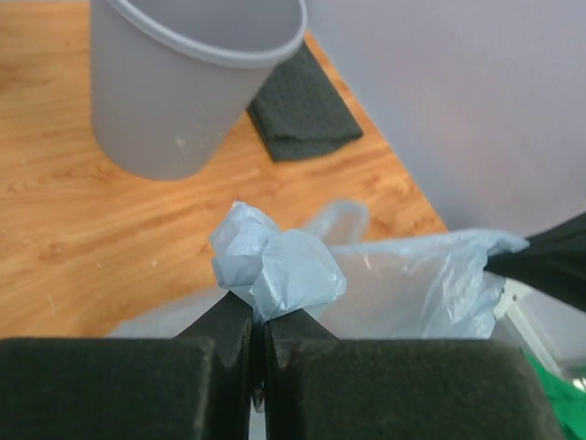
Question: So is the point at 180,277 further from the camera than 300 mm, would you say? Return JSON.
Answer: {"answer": true}

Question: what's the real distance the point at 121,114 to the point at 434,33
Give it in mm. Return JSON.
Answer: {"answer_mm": 628}

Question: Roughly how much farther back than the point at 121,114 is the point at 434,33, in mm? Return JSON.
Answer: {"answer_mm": 333}

